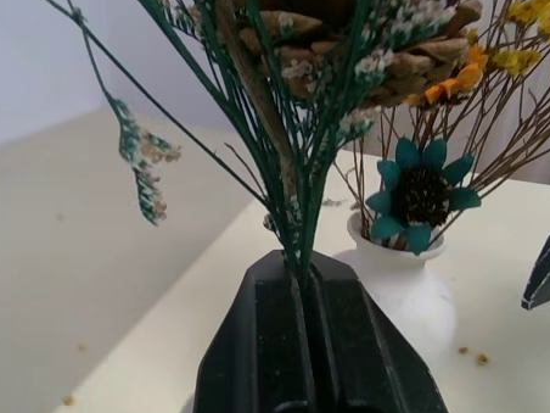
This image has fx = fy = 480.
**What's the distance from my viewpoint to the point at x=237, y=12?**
8.6 centimeters.

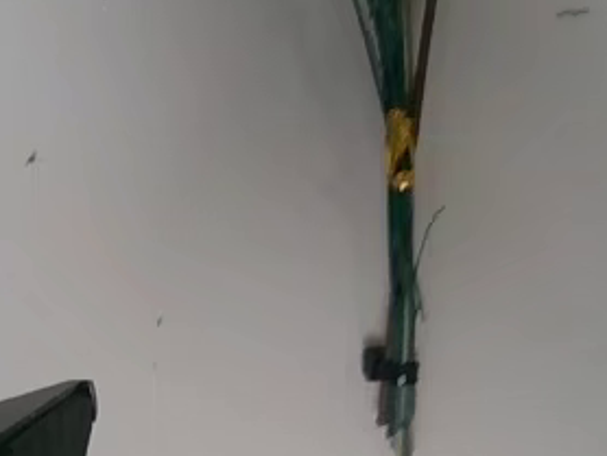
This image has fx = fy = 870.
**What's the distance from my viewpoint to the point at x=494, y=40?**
20.0 centimeters.

